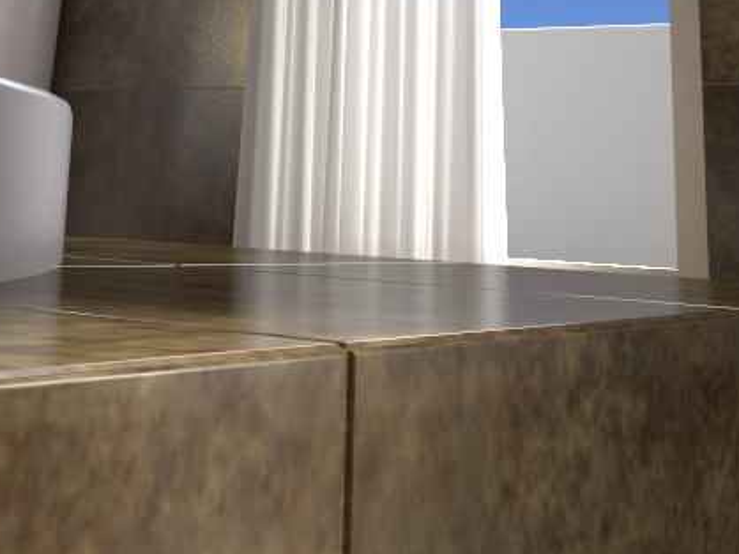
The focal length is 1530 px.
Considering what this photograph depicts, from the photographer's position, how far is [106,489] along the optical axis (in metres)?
0.39

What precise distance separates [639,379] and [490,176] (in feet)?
6.30

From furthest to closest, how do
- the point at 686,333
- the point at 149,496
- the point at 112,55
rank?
the point at 112,55 > the point at 686,333 > the point at 149,496

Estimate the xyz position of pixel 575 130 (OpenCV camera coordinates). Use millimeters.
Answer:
(691, -477, 5289)

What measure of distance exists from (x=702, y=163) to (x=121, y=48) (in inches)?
45.0

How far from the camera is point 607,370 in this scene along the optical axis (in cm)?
62

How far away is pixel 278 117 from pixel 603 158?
105 inches

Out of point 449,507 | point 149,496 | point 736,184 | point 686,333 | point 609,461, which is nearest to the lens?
point 149,496

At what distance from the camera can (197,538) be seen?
0.42 metres

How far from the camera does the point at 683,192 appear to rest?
2493 mm

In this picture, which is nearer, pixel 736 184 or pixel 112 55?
pixel 736 184

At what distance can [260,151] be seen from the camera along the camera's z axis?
272 cm

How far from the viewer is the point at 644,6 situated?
1695 centimetres

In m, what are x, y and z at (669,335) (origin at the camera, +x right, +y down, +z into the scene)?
(0.12, 0.02, 0.67)

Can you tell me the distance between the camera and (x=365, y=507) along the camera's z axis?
480 mm

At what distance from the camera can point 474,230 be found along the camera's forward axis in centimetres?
252

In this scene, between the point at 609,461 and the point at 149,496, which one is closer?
the point at 149,496

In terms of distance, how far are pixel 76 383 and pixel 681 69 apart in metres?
2.21

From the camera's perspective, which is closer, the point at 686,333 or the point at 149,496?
the point at 149,496

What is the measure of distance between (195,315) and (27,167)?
201mm

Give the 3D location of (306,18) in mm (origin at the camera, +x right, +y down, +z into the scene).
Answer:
(-105, -431, 2683)

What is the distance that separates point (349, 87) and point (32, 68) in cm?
66

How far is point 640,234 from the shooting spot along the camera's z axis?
5.18m
